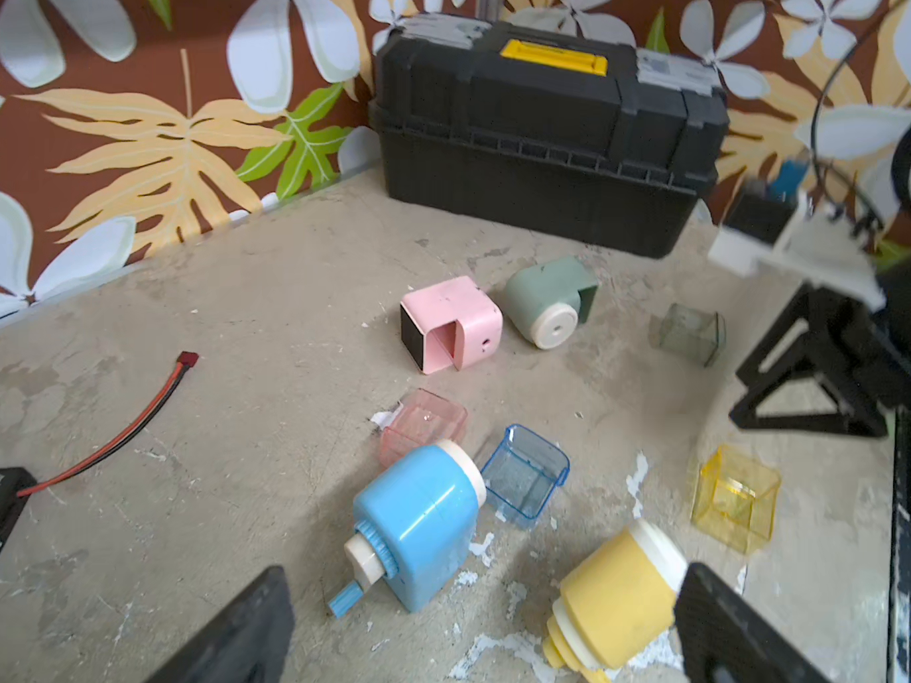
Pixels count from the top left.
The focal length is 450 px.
Query: Fingertips to the blue sharpener located at (x=418, y=519): how far, in metres?
Result: 0.156 m
